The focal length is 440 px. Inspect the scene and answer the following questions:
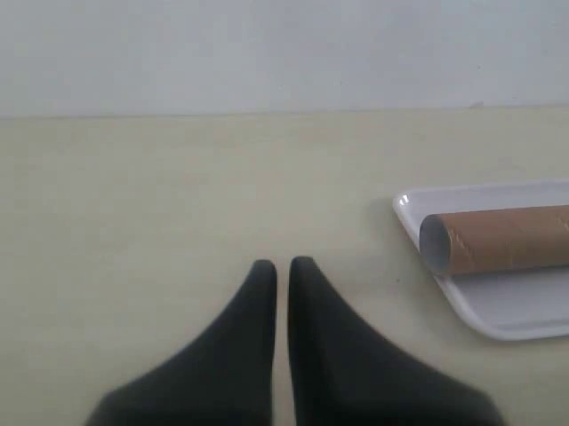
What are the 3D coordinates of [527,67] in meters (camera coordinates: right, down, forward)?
(0.370, -0.190, 0.668)

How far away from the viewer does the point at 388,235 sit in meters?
0.424

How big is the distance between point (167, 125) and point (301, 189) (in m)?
0.266

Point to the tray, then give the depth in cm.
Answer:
(507, 311), 34.2 cm

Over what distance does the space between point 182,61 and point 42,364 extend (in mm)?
456

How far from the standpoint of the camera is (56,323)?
0.339m

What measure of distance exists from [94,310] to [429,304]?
0.873 feet

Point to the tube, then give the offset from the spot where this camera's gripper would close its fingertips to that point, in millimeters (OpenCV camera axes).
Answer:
(503, 238), offset (169, 3, 222)

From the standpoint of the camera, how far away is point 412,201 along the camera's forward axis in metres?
0.467

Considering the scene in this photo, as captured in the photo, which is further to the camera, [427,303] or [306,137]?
[306,137]

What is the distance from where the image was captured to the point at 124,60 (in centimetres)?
63.7

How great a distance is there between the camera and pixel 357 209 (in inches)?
18.20

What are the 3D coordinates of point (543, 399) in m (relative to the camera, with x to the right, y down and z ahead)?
(0.167, 0.133, 0.283)

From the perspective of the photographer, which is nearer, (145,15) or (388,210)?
(388,210)

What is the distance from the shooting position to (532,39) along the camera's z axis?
2.112 feet

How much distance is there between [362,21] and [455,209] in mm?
314

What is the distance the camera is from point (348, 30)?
0.625m

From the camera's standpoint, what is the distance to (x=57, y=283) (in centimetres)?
37.6

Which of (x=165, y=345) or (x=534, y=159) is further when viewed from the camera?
(x=534, y=159)
